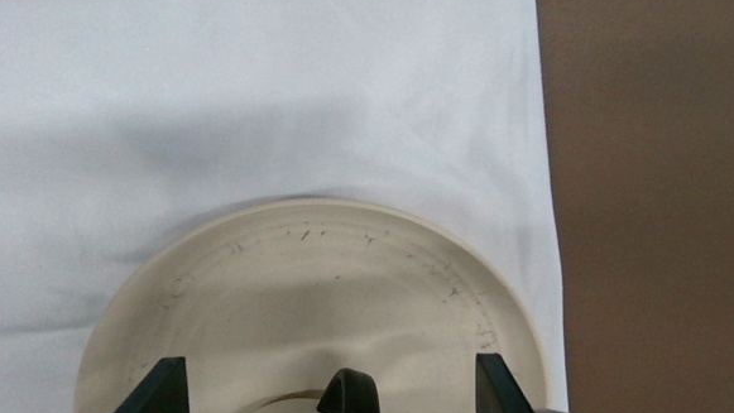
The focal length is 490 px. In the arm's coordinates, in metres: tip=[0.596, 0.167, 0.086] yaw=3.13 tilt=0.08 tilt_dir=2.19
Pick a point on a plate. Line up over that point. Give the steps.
Plate: at (281, 294)
Going straight down, the gripper lands at: (333, 276)
Gap right in the image ≈ -0.026 m
Gap up in the image ≈ -0.009 m
Image right, in the arm's axes = (cos(yaw), sin(yaw)) = (cos(3.13), sin(3.13)) = (-1.000, 0.012)
Image up, in the arm's axes = (-sin(yaw), cos(yaw)) = (-0.012, -1.000)
Move = gap right × image right + gap up × image up = -0.026 × (-1.000, 0.012) + (-0.009) × (-0.012, -1.000) = (0.026, 0.009) m
Target = tip + move = (0.596, 0.167) + (0.026, 0.009) = (0.622, 0.176) m
Distance to move = √(0.026² + 0.009²) = 0.028 m
Lined up before the move (within 0.02 m)? 0.028 ≥ 0.02, so no
